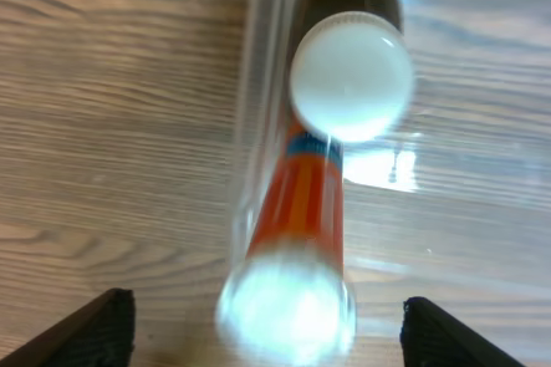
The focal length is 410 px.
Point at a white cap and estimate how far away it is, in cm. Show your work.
Position in the image: (352, 75)
Edges: (351, 11), (351, 141)
Apparent span = 141 - 11 = 130 px
Physical span: about 3.0 cm
Depth = focal length * physical span / apparent span = 410 * 3.0 / 130 = 9.5 cm
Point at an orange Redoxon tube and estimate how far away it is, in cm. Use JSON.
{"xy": [299, 219], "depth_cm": 10.8}
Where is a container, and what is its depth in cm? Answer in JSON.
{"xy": [504, 192], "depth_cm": 22.7}
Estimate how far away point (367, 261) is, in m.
0.260
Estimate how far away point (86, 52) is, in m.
0.220
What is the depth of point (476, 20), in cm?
18.9
